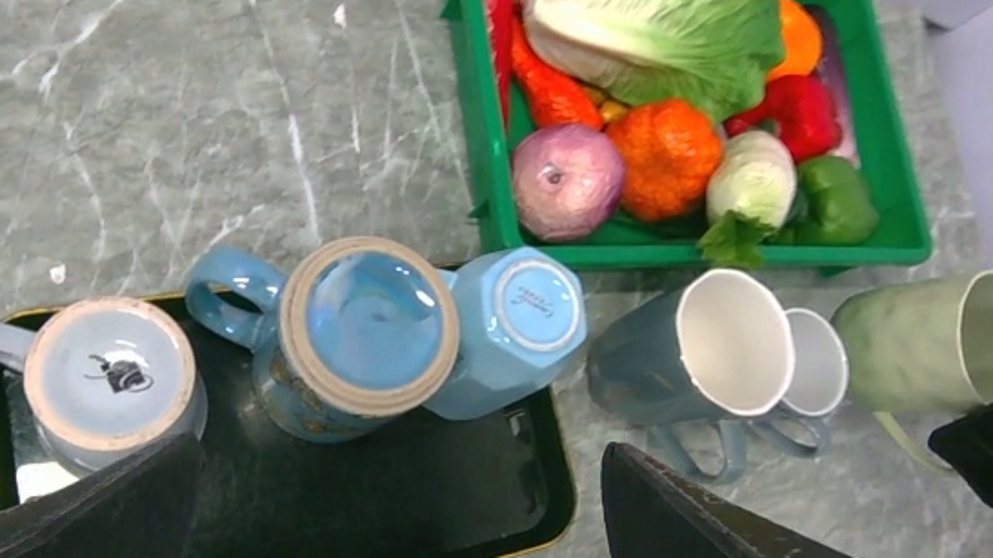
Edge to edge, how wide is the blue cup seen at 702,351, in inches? about 3.6 in
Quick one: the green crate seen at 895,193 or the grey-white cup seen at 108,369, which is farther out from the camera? the green crate
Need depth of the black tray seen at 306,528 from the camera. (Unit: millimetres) about 403 mm
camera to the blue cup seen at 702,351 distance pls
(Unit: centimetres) about 40.7 cm
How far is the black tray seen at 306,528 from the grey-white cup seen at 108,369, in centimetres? about 15.1 cm
